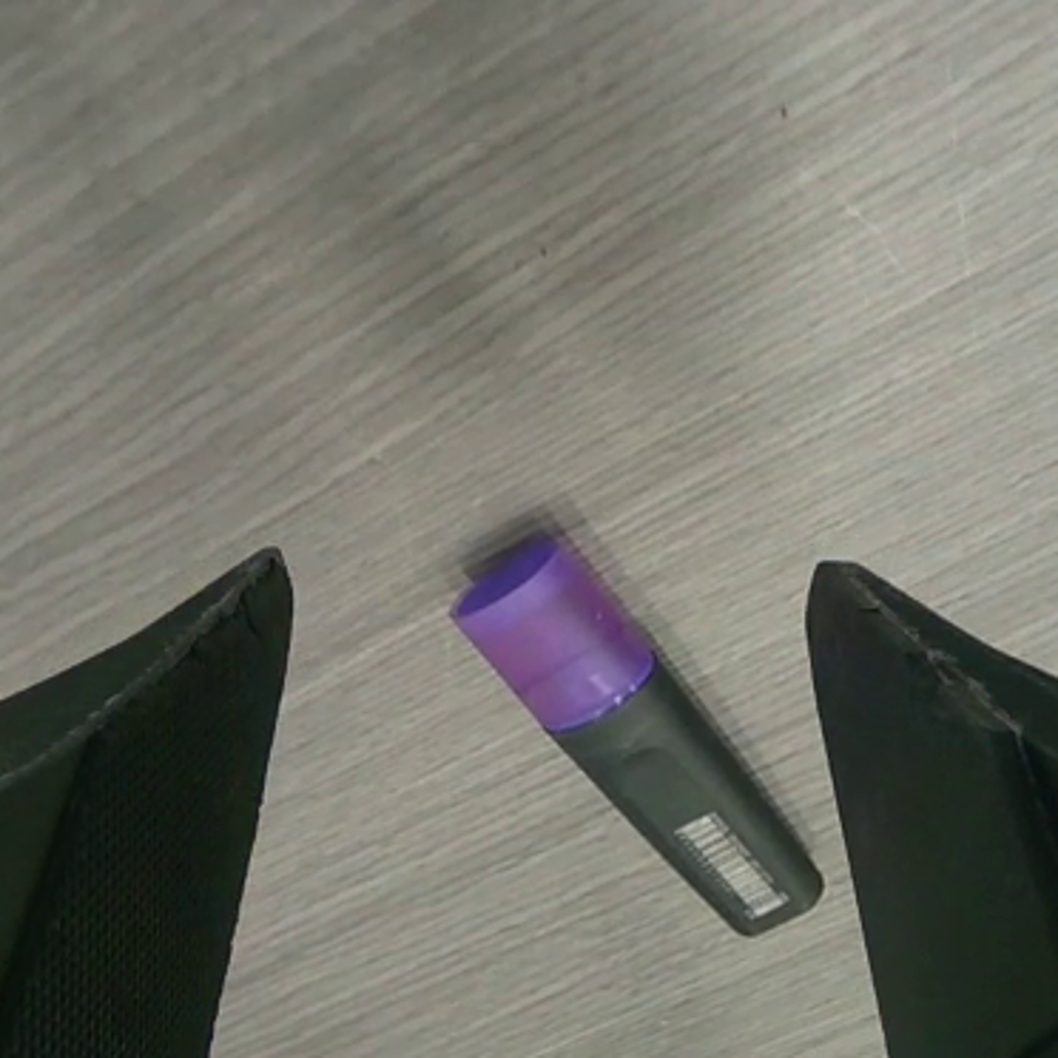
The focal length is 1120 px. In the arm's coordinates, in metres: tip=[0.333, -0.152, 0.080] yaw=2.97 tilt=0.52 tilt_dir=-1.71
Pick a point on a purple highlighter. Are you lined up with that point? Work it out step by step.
Purple highlighter: pixel (541, 615)
Going straight down, the gripper lands at: (570, 412)
Offset right in the picture ≈ -0.005 m
Offset up in the picture ≈ -0.035 m
Picture right, in the arm's axes = (cos(yaw), sin(yaw)) = (cos(2.97), sin(2.97)) = (-0.985, 0.171)
Picture up, in the arm's axes = (-sin(yaw), cos(yaw)) = (-0.171, -0.985)
Move = offset right × picture right + offset up × picture up = -0.005 × (-0.985, 0.171) + (-0.035) × (-0.171, -0.985) = (0.011, 0.034) m
New position = tip + move = (0.333, -0.152) + (0.011, 0.034) = (0.344, -0.118) m
Distance to move = √(0.011² + 0.034²) = 0.036 m
Lined up (within 0.02 m)? 0.036 ≥ 0.02, so no
